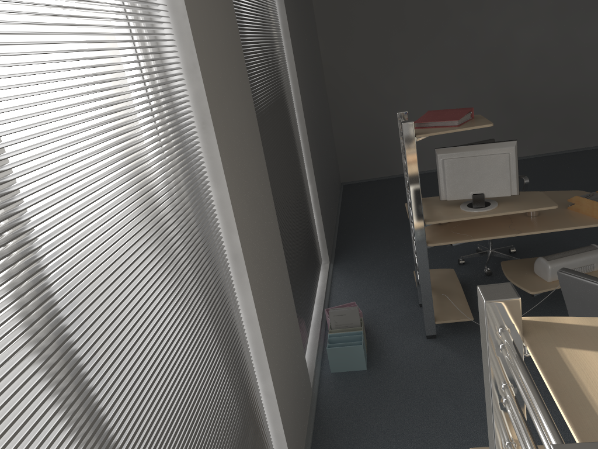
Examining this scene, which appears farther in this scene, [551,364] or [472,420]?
[472,420]

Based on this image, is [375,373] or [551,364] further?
[375,373]

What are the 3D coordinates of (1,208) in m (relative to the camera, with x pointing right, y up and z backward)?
(-0.53, 0.03, -0.93)

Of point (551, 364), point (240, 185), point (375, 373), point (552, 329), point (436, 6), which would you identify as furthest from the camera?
point (436, 6)

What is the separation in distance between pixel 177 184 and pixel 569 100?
7.20 meters

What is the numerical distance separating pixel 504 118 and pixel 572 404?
735cm

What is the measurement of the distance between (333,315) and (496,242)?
221cm

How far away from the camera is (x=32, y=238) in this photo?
3.28 ft

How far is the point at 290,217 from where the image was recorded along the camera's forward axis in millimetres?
3776

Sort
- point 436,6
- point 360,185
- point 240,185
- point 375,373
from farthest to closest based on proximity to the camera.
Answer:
point 360,185 > point 436,6 > point 375,373 > point 240,185

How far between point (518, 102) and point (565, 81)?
26.2 inches

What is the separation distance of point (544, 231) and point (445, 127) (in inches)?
36.8

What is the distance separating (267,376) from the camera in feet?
7.83

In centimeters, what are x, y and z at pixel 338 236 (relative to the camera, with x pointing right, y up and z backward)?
(46, -14, -600)

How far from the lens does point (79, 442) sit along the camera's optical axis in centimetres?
106

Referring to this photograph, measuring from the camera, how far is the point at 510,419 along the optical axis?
1.15 meters

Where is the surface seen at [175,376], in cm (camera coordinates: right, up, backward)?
(-37, -45, -155)

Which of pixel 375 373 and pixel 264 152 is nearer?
pixel 264 152

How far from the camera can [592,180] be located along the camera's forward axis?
245 inches

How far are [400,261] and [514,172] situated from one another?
6.09ft

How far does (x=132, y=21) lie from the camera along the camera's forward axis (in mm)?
1639

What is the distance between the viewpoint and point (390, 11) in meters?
7.21

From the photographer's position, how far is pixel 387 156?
790 centimetres
